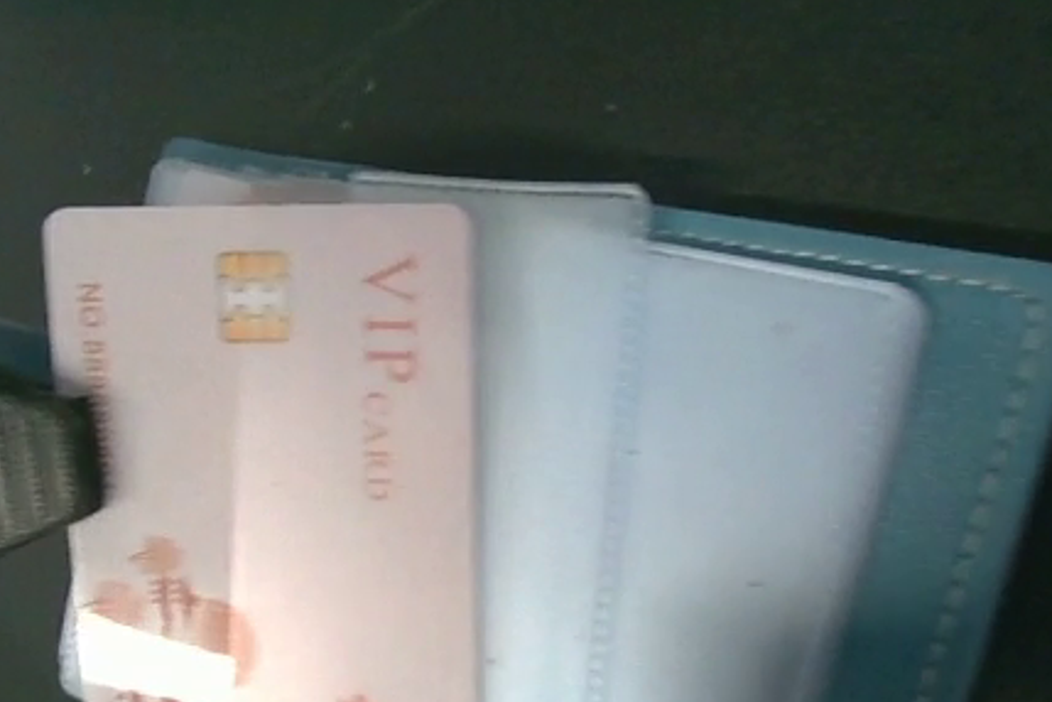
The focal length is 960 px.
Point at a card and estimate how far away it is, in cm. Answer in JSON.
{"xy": [273, 357], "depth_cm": 12.0}
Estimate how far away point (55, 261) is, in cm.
12.1
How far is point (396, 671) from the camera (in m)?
0.124
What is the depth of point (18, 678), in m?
0.210
